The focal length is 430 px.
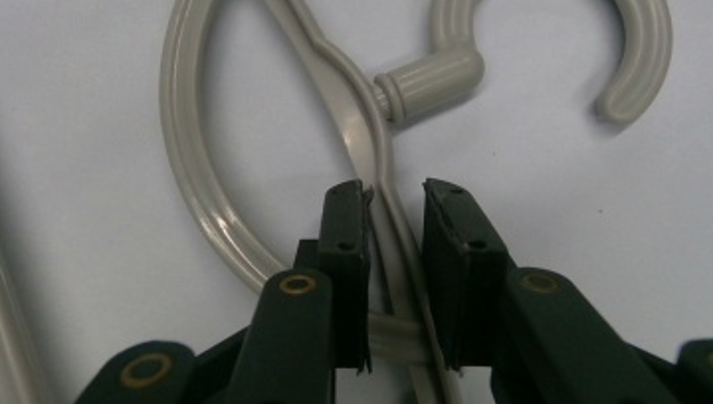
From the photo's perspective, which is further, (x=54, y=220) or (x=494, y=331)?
(x=54, y=220)

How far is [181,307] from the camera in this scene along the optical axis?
10.2cm

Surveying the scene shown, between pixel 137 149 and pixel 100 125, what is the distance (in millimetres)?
12

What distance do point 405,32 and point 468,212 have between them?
0.060 m

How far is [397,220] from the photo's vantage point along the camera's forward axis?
93mm

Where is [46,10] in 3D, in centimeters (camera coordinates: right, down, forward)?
(-8.4, -5.2, 11.3)

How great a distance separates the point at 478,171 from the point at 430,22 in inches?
1.65

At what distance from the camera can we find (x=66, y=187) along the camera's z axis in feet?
0.345

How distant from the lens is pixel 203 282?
96mm

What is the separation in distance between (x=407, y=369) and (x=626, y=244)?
67mm

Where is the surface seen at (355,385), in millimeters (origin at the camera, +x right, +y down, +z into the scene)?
(0, 39, 91)

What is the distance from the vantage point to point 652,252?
0.112 m

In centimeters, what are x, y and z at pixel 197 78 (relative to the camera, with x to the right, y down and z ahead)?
(-3.5, -2.7, 9.4)

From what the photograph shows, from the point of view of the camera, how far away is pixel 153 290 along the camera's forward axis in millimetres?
103

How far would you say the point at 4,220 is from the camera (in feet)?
0.343

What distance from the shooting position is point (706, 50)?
0.388 feet

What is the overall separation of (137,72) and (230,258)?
0.059 m

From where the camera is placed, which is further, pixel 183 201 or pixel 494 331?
pixel 183 201

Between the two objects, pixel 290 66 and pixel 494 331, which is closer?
pixel 494 331

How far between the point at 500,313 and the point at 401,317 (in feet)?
0.084

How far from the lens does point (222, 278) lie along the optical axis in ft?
0.306
